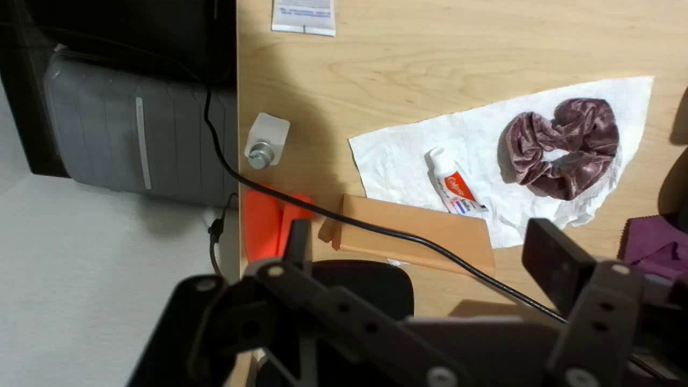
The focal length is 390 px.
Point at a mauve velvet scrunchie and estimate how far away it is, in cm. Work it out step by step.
Location: (583, 135)
Opposite edges: (551, 120), (573, 199)
Size in the image = sqrt((573 - 551)^2 + (199 - 120)^2) = 82 px
Real size: about 8.3 cm
Depth = focal length * real size / size in the image = 390 * 8.3 / 82 = 39.5 cm
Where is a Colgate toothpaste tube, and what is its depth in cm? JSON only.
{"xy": [457, 185], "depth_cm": 40.0}
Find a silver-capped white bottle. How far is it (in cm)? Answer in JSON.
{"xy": [270, 134], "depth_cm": 36.8}
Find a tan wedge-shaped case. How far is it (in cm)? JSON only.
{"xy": [424, 223], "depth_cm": 41.3}
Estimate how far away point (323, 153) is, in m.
0.397
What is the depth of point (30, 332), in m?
0.757
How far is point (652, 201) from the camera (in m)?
0.426
